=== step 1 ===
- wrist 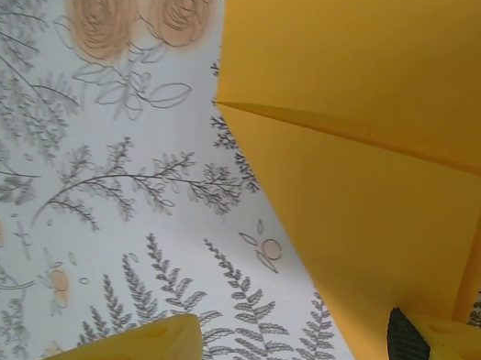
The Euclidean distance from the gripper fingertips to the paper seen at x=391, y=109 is 6.2 centimetres.
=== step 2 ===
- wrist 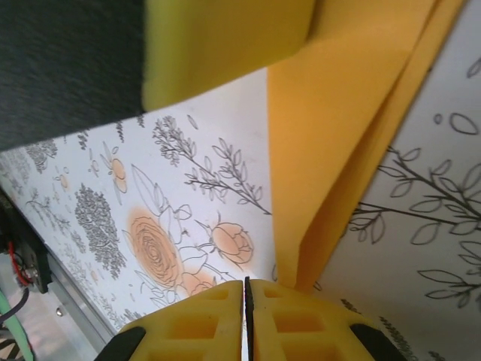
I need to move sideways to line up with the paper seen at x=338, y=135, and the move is 2.1 centimetres right.
